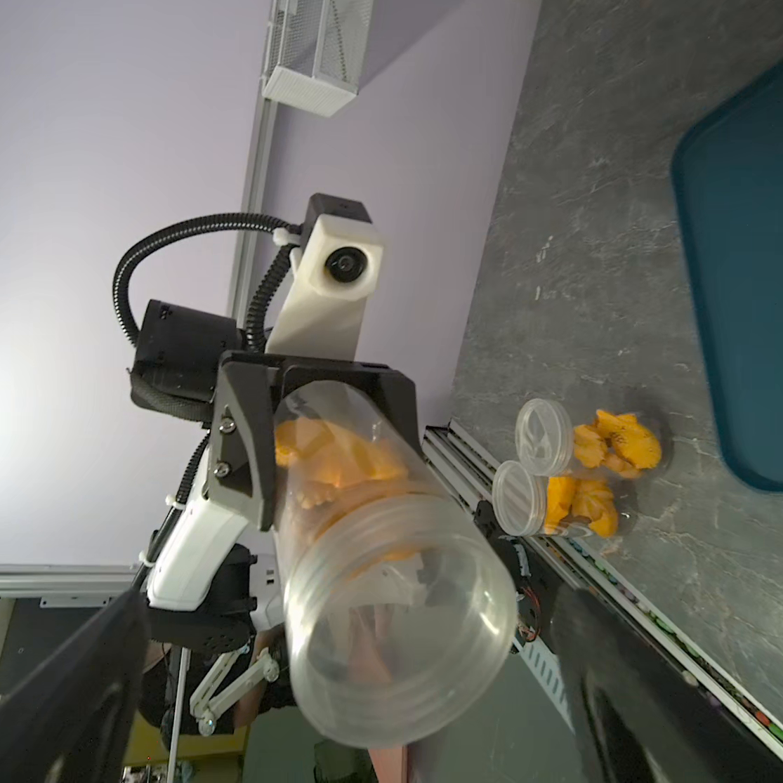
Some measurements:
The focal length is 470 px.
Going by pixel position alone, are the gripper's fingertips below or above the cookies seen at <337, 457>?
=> The gripper's fingertips appear below the cookies seen at <337, 457> in the 2D image.
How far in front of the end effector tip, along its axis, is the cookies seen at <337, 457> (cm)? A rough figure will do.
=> It's 7 cm.
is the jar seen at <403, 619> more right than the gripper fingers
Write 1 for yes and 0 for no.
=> 1
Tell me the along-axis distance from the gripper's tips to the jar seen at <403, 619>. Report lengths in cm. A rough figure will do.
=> Approx. 2 cm.
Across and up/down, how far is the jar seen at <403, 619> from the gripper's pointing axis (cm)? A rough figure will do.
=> Go 1 cm to the right and 3 cm down.
